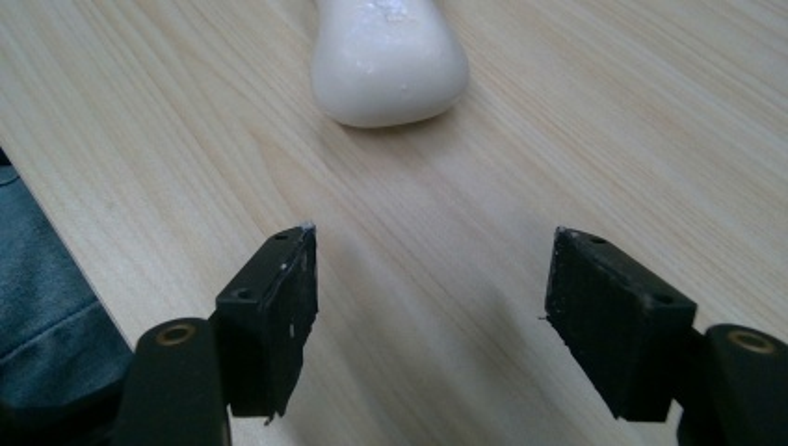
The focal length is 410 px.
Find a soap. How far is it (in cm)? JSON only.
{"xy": [389, 60], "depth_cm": 12.0}
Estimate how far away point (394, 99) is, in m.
0.122
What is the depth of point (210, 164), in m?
0.137
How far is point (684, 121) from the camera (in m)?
0.151
